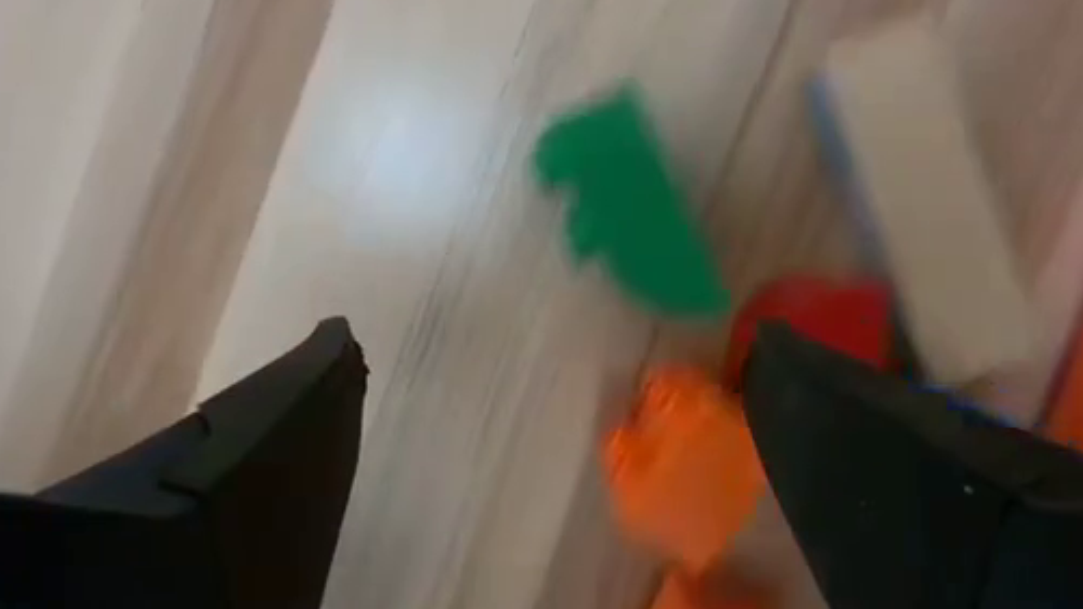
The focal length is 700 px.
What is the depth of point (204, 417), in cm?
7.3
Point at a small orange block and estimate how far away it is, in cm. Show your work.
Position in the image: (684, 469)
Opposite edges: (638, 541), (730, 397)
Apparent size = √((730 - 638)² + (541 - 397)²) = 171 px
True size ≈ 3.3 cm
Depth = focal length · true size / apparent size = 700 · 3.3 / 171 = 13.5 cm
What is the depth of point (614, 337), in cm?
16.4
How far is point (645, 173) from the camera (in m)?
0.131
